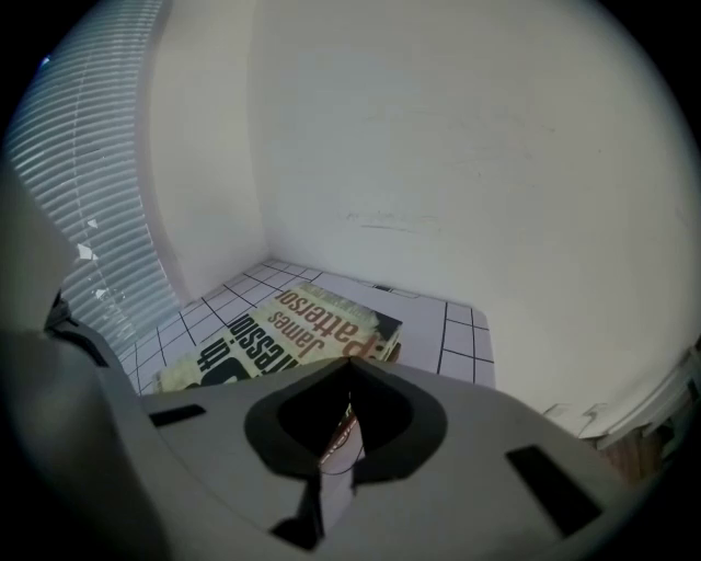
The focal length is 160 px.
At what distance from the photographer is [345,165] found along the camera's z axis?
28.1 centimetres

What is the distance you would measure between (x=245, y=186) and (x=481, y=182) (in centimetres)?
55.4

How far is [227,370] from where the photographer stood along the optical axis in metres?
0.126

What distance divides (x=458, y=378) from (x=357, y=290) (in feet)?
0.779

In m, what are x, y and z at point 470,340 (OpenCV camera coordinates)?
(0.186, 0.097, 0.217)

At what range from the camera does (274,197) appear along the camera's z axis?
0.402m

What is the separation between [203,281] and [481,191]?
616 mm

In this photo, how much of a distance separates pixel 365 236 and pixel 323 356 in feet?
0.824

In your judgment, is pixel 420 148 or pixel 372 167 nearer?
pixel 420 148

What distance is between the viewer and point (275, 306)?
20.8 cm

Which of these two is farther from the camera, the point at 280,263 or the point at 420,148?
the point at 280,263

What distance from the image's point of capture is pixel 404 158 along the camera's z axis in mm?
229

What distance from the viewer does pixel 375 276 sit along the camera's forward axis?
14.27 inches

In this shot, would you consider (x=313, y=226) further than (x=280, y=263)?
No

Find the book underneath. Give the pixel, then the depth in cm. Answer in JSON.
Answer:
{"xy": [387, 350], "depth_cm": 15.1}

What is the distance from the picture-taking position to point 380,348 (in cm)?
15.1

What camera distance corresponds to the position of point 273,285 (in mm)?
378

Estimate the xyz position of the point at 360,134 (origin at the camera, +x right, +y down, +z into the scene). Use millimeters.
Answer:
(16, -256, 238)
